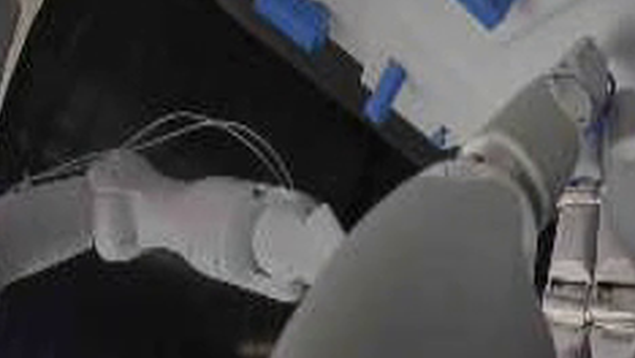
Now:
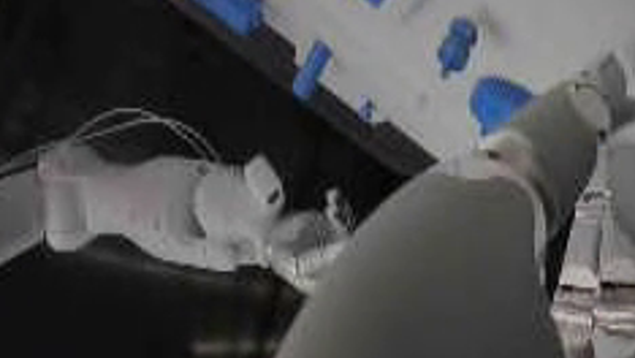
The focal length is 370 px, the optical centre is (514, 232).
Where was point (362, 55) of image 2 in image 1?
[447, 80]
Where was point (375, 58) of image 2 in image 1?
[461, 84]
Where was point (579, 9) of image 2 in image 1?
out of view
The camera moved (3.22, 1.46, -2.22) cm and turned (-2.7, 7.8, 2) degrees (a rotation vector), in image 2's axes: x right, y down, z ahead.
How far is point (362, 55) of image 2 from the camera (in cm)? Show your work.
Same point in image 1: (447, 80)
Lens distortion: too large to triangulate
Depth by eye ≈ 25.8 cm
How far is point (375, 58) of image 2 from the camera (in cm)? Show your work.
Same point in image 1: (461, 84)
Lens distortion: too large to triangulate
Depth by eye ≈ 25.3 cm
